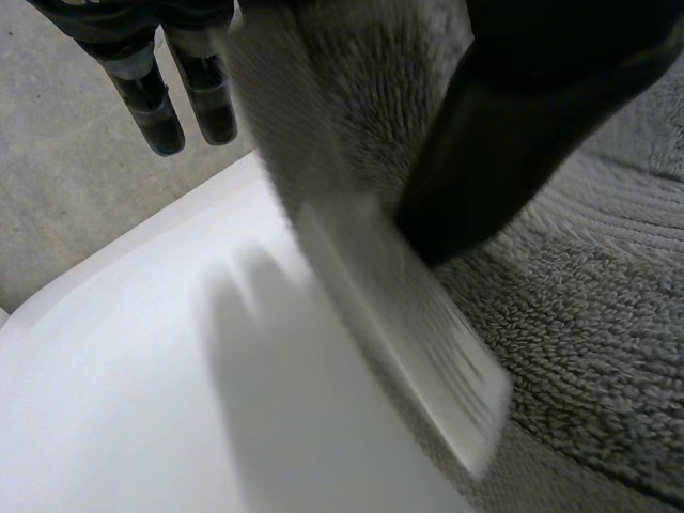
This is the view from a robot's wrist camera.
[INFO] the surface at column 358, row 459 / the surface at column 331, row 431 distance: 1.4cm
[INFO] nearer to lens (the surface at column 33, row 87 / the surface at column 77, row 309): the surface at column 77, row 309
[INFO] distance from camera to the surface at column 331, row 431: 12.9cm
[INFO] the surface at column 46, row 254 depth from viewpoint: 48.2cm
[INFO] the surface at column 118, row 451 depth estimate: 17.1cm
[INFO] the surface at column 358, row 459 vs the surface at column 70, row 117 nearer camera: the surface at column 358, row 459
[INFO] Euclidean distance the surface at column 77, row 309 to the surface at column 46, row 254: 21.1cm
